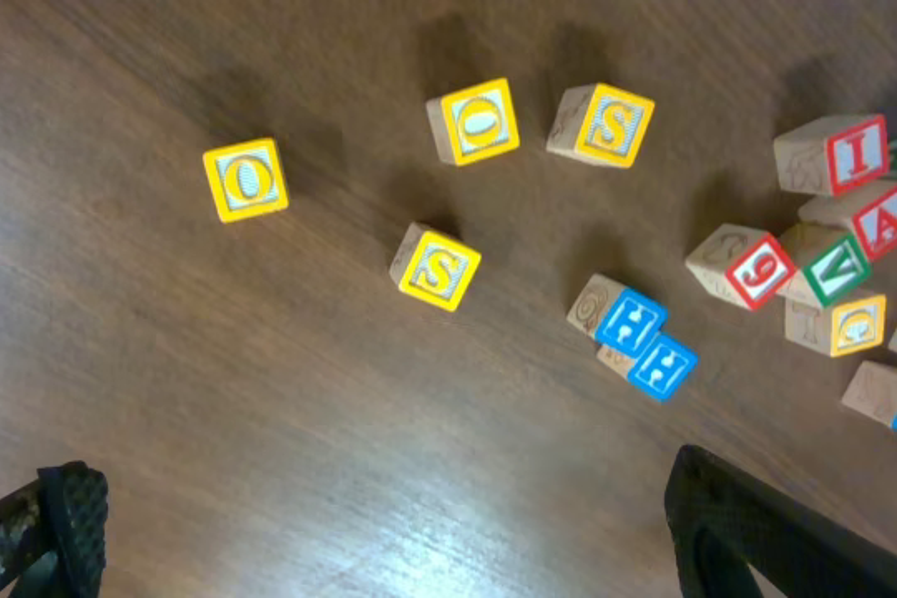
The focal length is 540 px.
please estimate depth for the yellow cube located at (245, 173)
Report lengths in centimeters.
22.9 cm.
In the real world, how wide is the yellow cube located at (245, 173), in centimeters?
3.0 cm.
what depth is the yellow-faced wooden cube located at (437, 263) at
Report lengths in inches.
9.9 in.
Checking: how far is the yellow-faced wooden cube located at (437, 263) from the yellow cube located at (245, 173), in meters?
0.095 m.
